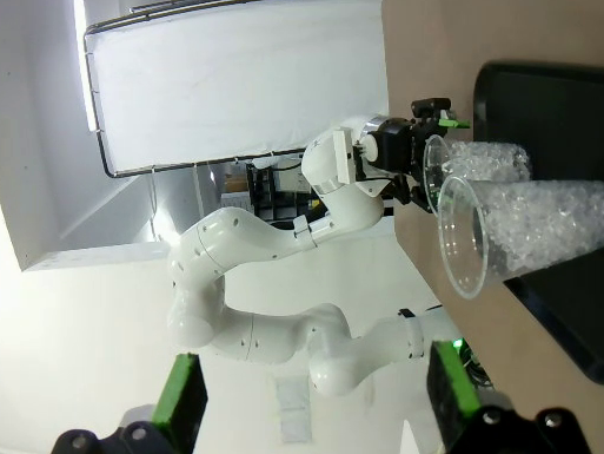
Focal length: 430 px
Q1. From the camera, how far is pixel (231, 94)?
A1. 2271 mm

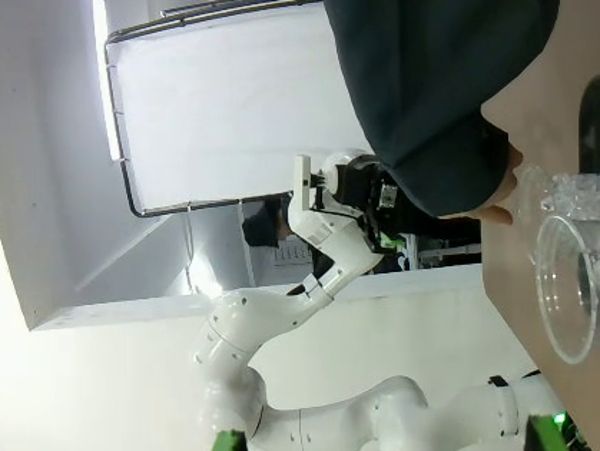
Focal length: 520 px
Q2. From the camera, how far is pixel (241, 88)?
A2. 2370 mm

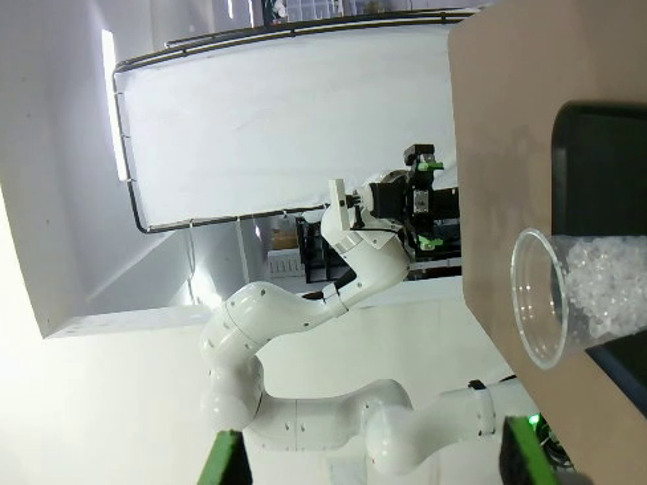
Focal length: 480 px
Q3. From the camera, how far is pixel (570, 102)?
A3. 437 mm

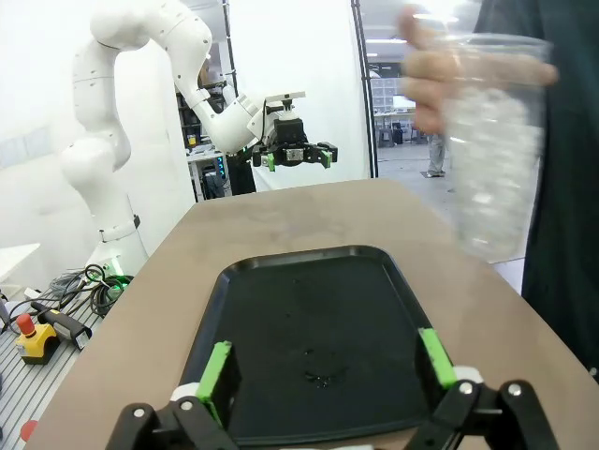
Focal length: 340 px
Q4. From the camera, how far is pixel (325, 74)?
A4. 2152 mm

